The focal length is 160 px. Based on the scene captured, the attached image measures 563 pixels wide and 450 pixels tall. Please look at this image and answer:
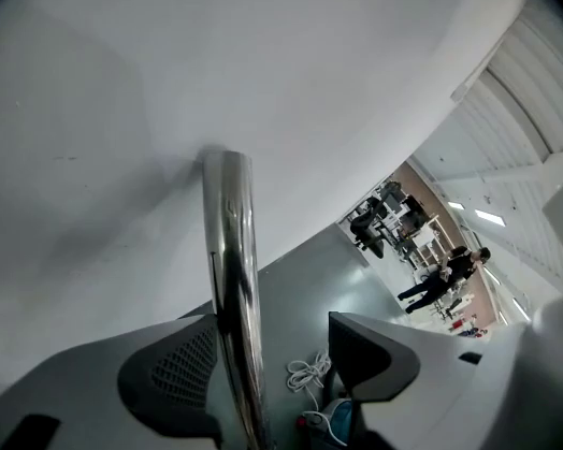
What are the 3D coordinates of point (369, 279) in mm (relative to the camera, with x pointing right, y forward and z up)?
(899, 1488, -547)

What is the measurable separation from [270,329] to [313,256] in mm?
646

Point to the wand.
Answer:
(232, 314)

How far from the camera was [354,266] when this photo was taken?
1453 millimetres

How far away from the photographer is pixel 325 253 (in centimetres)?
126.7

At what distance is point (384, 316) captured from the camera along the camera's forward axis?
1238 millimetres

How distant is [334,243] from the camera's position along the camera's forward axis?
1.505 meters

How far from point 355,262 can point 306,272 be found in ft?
2.617

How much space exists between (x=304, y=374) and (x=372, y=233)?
68.45 inches

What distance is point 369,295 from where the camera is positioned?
1292mm

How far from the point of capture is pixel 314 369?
56.2 centimetres

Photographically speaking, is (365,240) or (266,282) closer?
(266,282)

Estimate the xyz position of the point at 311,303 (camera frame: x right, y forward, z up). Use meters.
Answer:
(0.170, 0.840, -0.439)

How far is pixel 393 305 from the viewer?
1.518 metres

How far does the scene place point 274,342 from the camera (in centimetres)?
57.9

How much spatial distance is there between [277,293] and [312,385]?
0.463m

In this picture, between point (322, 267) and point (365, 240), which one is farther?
point (365, 240)
